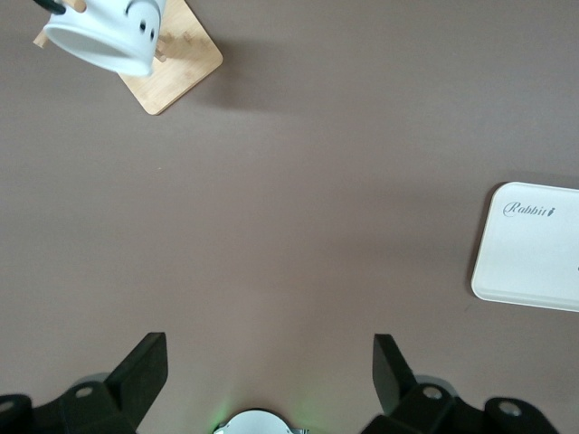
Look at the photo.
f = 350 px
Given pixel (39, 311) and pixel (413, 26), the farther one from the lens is pixel (39, 311).
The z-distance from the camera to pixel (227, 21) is 565 mm.
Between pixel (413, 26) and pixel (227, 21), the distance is 300 mm.
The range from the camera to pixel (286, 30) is 565 mm.
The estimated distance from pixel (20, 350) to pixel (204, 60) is 688 mm.
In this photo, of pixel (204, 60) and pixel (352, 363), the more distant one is pixel (352, 363).
